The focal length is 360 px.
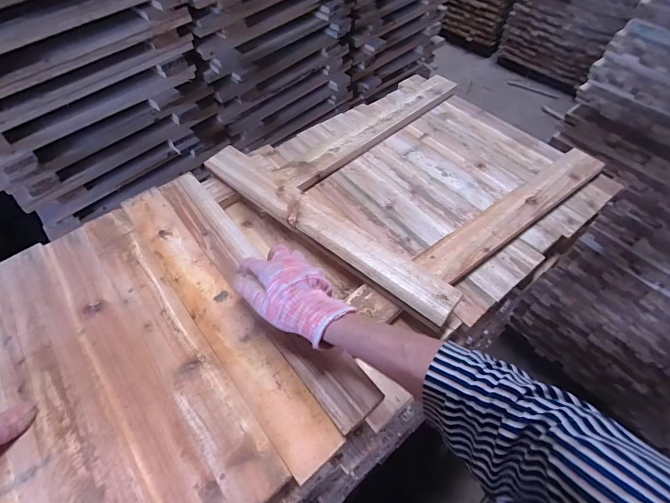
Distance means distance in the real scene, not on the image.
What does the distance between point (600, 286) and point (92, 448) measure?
5.021 feet

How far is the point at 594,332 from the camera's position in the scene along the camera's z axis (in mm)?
1436

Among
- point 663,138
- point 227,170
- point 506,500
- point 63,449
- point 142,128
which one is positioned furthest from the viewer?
point 663,138

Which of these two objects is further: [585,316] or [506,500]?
[585,316]

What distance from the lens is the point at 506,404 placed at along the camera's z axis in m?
0.30

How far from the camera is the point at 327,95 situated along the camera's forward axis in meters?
1.25

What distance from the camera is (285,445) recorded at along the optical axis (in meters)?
0.40

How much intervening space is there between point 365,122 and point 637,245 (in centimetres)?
100.7

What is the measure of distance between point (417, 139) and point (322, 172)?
0.754 ft

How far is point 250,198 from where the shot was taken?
24.18 inches

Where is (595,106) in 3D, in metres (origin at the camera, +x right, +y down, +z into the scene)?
(0.796, -0.447, 1.097)

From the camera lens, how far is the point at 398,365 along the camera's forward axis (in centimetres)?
35.9

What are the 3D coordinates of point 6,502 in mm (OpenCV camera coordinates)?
(-324, 245, 371)

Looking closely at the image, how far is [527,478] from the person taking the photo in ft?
0.95

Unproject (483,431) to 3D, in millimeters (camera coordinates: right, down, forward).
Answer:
(124, 150, 314)

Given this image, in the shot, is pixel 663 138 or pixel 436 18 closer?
pixel 663 138

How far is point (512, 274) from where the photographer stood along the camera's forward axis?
22.08 inches

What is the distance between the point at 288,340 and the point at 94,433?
0.745ft

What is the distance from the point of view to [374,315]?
1.636ft

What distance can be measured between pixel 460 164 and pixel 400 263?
302mm

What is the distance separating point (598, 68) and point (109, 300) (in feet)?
4.33

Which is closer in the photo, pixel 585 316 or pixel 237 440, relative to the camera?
pixel 237 440

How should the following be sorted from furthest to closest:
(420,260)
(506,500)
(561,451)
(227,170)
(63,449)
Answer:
(227,170)
(420,260)
(63,449)
(506,500)
(561,451)
